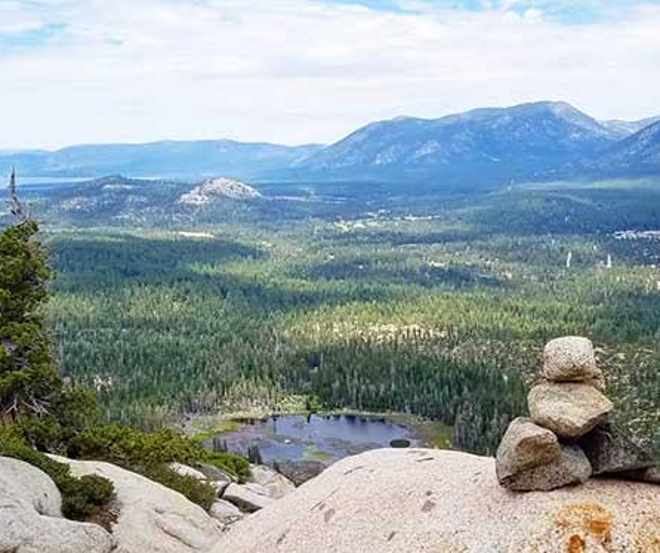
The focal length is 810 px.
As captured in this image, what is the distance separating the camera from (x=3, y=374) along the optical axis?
54.4 metres

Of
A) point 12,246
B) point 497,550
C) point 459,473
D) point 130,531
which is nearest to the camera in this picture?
point 497,550

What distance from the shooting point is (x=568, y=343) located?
2082cm

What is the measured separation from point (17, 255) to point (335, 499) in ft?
128

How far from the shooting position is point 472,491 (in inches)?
811

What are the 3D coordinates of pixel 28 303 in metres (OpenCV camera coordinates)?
(-20.54, 1.82, 56.17)

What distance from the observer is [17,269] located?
178 feet

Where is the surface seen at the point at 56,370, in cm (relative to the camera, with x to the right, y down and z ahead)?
(-1932, 660, 5857)

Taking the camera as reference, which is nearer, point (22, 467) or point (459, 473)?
point (459, 473)

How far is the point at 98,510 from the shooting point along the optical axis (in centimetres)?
4231

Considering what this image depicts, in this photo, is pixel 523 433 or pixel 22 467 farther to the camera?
pixel 22 467

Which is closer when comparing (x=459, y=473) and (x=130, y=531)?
(x=459, y=473)

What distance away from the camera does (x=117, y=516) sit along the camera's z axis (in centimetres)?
4198

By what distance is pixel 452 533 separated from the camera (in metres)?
19.4

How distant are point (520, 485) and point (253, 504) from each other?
38.5 meters

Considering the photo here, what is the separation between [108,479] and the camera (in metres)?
44.4

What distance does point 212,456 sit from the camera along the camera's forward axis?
7074 centimetres

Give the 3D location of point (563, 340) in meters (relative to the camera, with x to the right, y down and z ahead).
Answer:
(6.15, 1.69, 21.31)

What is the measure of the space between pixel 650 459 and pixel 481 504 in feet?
13.9

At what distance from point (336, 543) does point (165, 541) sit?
21.4 m

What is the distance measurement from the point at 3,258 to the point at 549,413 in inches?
1722

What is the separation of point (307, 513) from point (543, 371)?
773 centimetres

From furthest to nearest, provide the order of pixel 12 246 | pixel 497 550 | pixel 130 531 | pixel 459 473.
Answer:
pixel 12 246 > pixel 130 531 > pixel 459 473 > pixel 497 550
